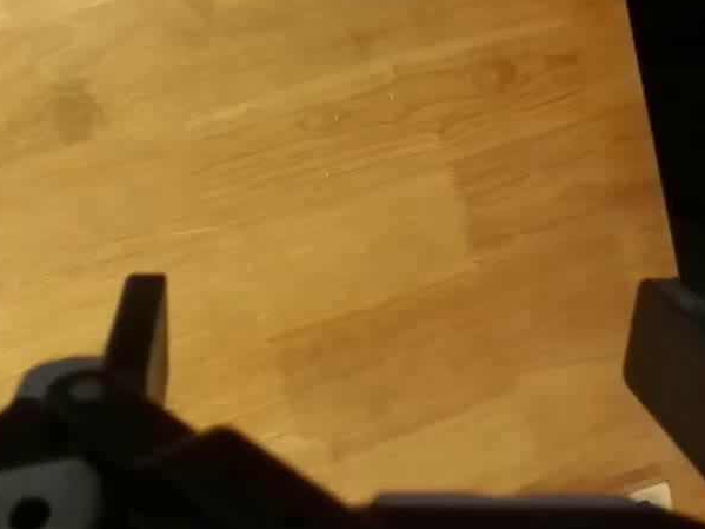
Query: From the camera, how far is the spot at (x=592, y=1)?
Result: about 23.6 inches
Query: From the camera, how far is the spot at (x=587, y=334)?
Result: about 25.0 inches
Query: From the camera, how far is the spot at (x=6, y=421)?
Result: about 4.5 inches
